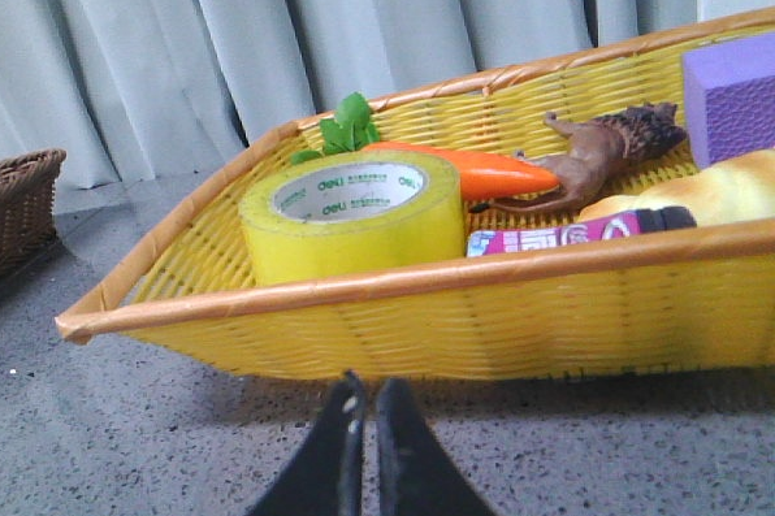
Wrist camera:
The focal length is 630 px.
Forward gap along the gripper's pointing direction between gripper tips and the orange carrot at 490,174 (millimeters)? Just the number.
248
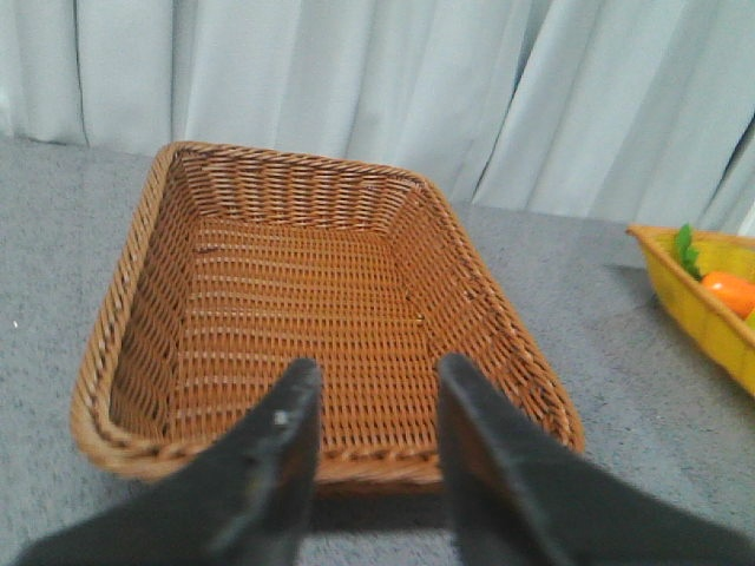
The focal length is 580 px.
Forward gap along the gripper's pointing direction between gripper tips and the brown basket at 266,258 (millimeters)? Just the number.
336
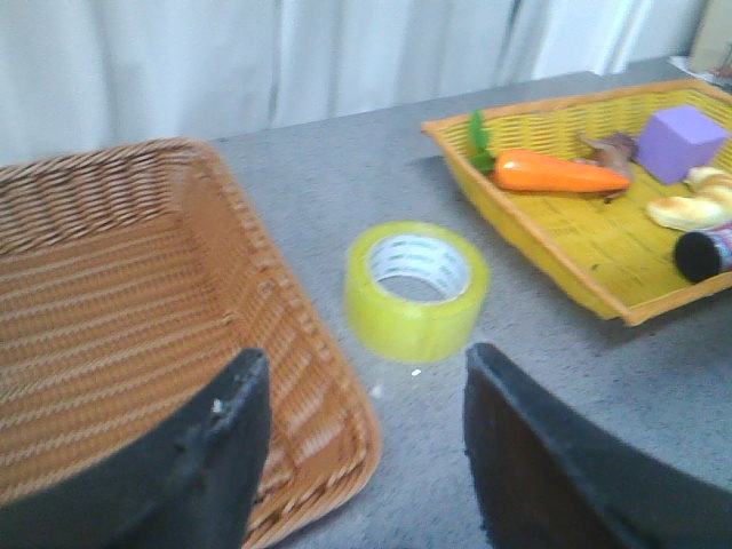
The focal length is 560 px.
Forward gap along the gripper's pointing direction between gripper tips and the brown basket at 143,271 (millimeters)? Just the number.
310
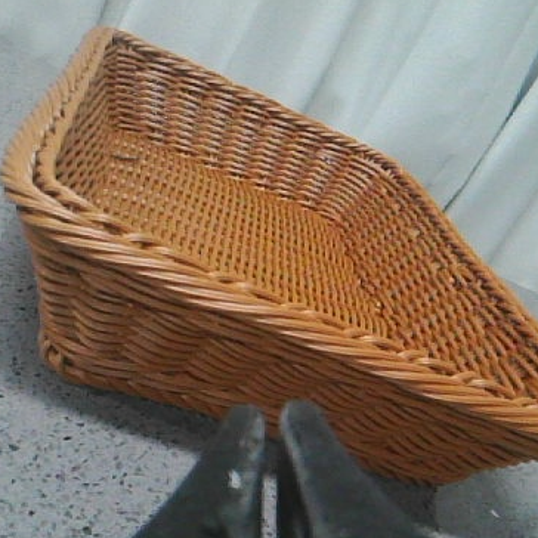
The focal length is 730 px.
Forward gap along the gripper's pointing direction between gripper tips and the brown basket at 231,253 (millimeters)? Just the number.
271
